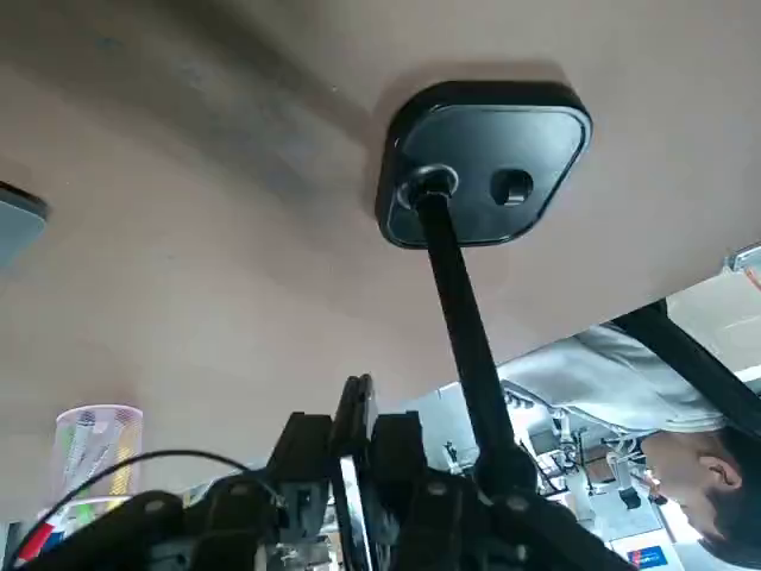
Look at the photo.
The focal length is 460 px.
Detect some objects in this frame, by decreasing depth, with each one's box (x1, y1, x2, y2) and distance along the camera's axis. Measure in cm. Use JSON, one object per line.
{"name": "pink mesh pen holder", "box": [49, 404, 143, 507], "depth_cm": 46.6}
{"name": "gray plastic object", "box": [376, 81, 592, 249], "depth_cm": 26.9}
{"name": "gray plastic object", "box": [0, 182, 48, 268], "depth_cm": 23.9}

